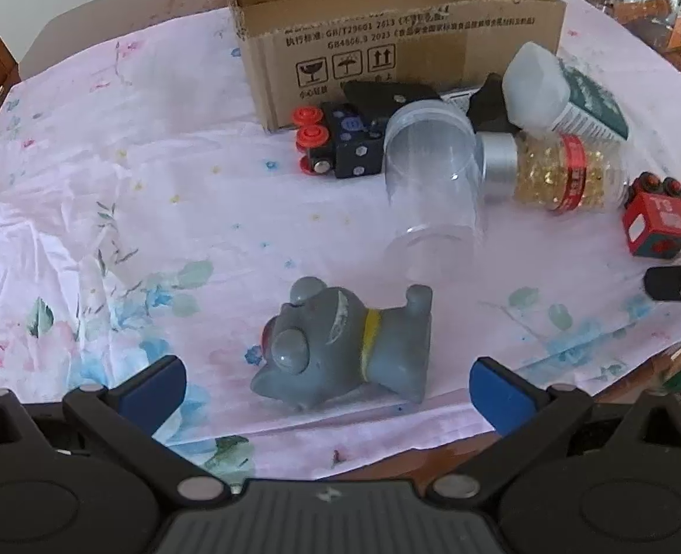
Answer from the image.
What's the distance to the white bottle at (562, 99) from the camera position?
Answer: 21.7cm from the camera.
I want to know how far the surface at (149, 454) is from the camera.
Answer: Its depth is about 6.8cm.
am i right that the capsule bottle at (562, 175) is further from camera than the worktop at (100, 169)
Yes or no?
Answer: no
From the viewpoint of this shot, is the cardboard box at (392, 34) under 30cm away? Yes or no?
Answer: yes
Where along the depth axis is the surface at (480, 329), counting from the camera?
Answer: The camera is 20.2cm from the surface at (480, 329).
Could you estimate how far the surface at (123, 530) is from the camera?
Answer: 4.7cm.
